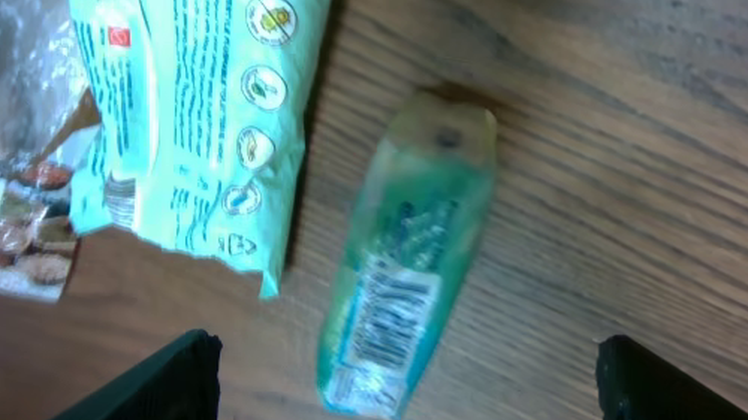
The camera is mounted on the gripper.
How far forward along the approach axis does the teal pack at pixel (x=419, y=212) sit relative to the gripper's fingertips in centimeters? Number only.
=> 1.7
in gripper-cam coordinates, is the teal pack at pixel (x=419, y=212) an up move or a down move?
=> up
